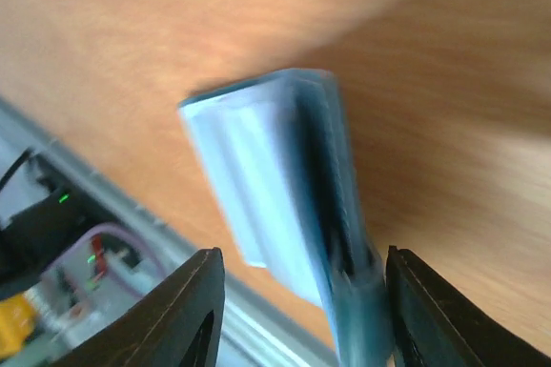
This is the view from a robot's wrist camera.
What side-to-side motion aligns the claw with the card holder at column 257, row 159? Looks like 2.2 centimetres to the left.
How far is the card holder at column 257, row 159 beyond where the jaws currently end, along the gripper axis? The card holder at column 257, row 159: 7.9 centimetres.
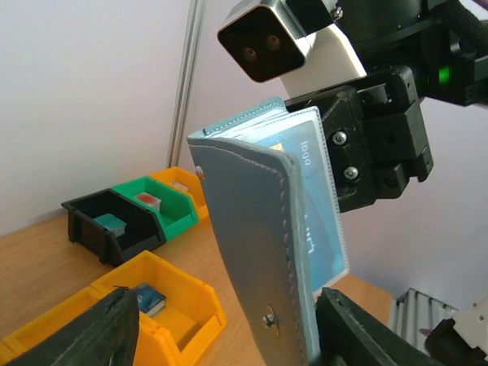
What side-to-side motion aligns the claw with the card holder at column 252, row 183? Looks like 0.7 centimetres to the right.
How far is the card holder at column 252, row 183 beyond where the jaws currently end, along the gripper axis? The card holder at column 252, row 183: 1.2 centimetres.
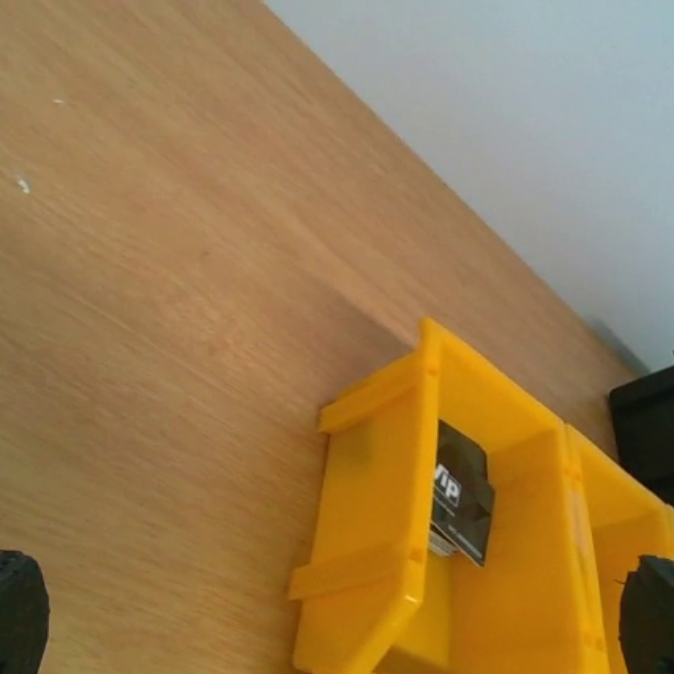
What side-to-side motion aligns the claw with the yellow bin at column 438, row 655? Looks like 5.3 centimetres to the right.
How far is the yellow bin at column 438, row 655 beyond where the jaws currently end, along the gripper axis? The yellow bin at column 438, row 655: 15.2 centimetres.
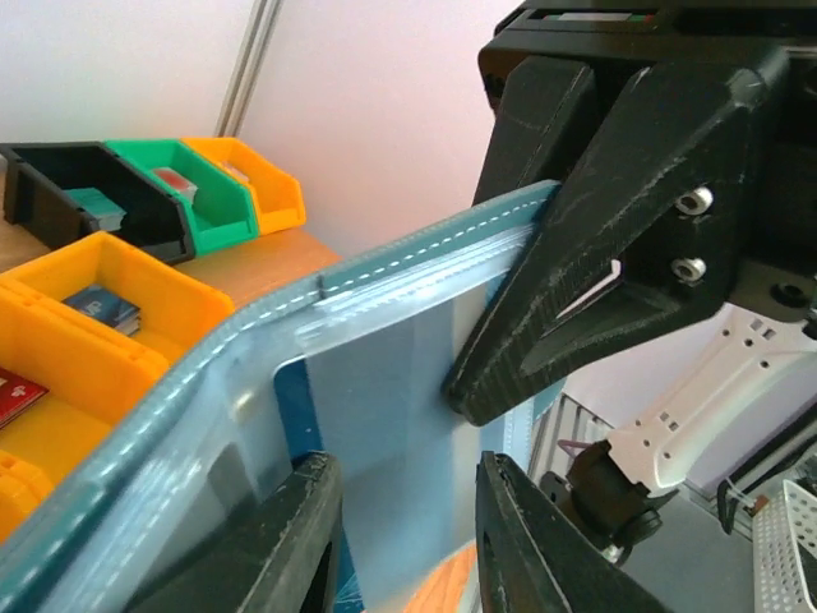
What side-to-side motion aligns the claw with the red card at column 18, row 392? Looks like 30.3 centimetres to the left.
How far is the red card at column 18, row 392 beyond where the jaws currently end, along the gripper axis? The red card at column 18, row 392: 23.7 centimetres.
